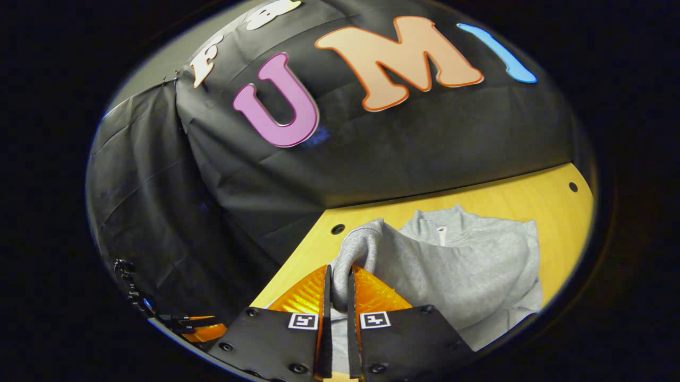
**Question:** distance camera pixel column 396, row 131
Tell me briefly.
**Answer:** Roughly 40.3 centimeters from the viewpoint.

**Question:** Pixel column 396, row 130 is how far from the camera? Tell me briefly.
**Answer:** About 40.1 centimeters.

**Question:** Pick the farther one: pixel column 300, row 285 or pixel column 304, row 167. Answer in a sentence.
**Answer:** Pixel column 304, row 167 is the farther one.

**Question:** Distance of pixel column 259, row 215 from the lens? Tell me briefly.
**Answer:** 70.2 centimeters or so.

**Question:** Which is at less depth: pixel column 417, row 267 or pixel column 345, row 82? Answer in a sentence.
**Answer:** It looks like pixel column 417, row 267 is nearer.

